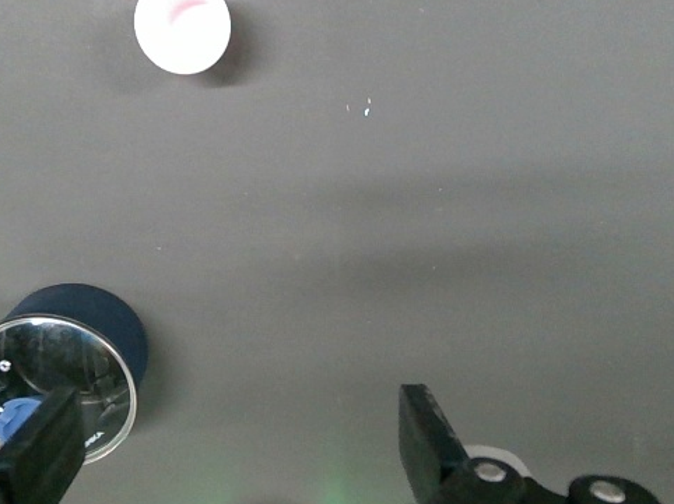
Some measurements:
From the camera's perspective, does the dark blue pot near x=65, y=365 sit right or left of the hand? Left.
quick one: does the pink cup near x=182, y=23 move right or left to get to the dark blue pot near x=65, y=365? Left.
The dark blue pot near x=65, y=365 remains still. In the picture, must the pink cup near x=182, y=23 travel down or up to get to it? Down.
